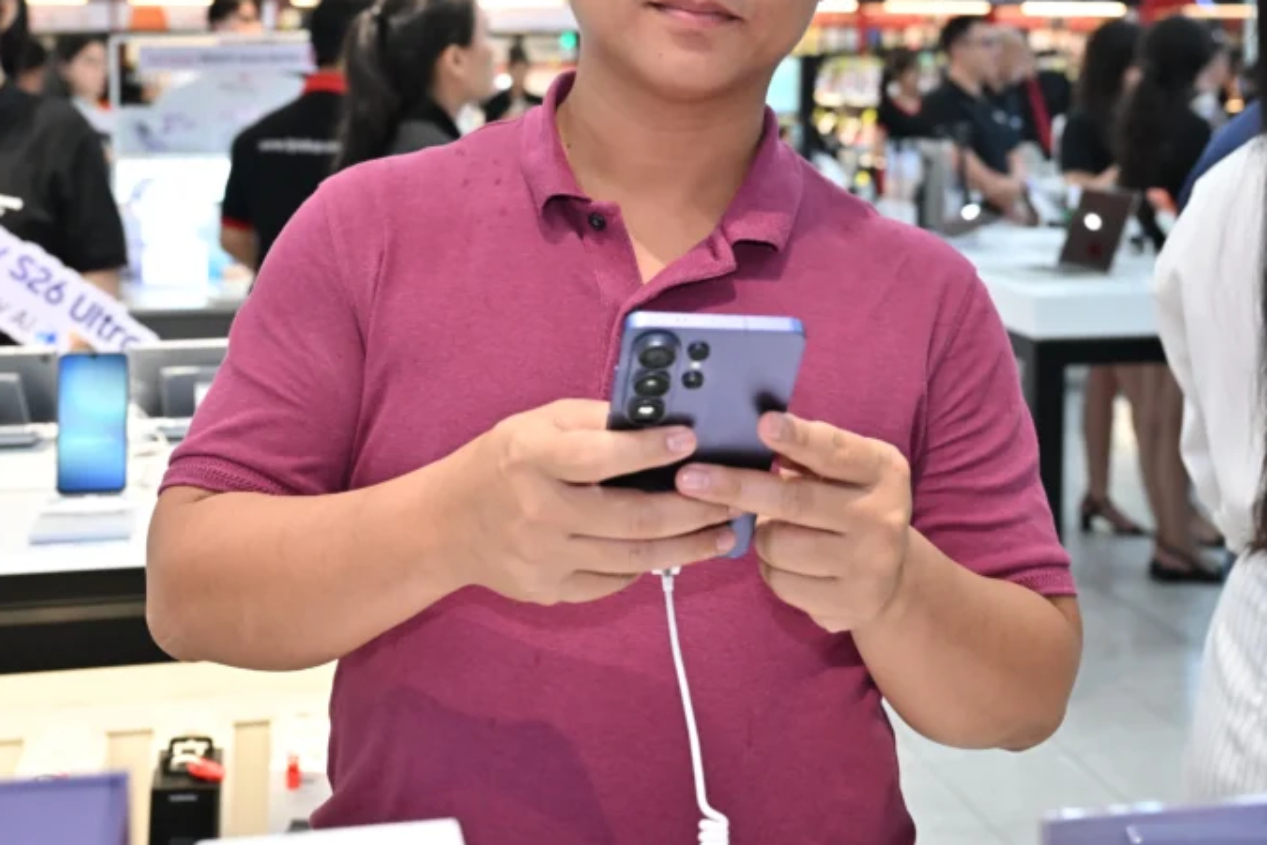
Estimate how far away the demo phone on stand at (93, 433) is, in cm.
201.1
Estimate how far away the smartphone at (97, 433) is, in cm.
201.1
